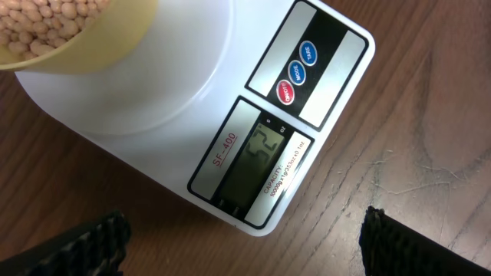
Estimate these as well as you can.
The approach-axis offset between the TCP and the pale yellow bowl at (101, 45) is 2.1 inches.
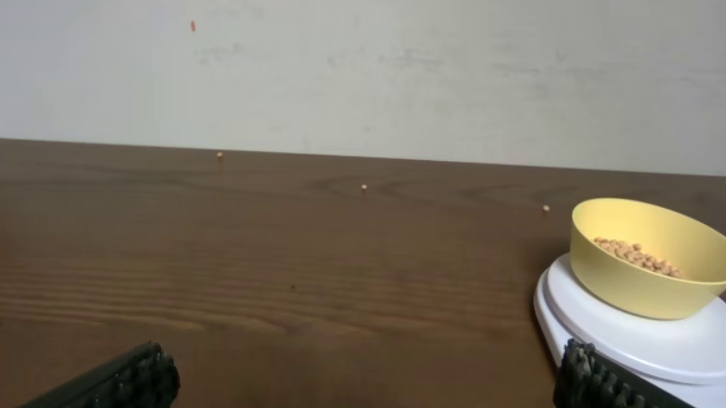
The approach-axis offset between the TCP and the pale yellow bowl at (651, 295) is 6.4 inches.
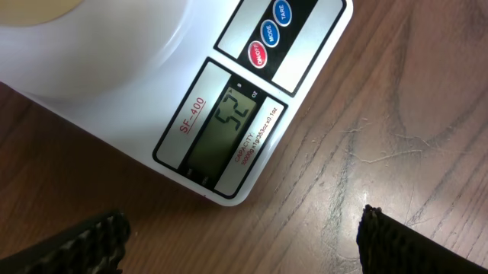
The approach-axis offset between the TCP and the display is 2.3 inches.
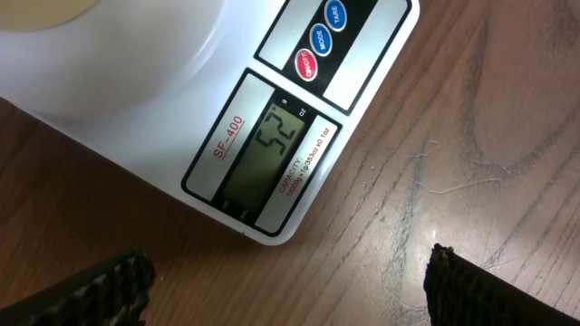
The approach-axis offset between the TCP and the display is 2.3 inches.
